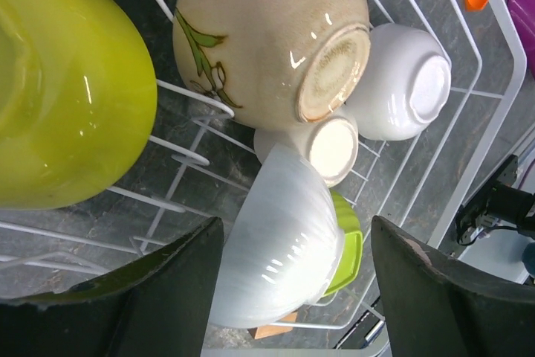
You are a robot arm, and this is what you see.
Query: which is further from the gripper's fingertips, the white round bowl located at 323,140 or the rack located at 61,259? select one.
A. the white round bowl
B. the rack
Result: B
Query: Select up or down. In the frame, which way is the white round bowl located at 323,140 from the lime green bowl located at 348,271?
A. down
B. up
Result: B
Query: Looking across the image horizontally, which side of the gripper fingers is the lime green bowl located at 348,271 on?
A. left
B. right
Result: B
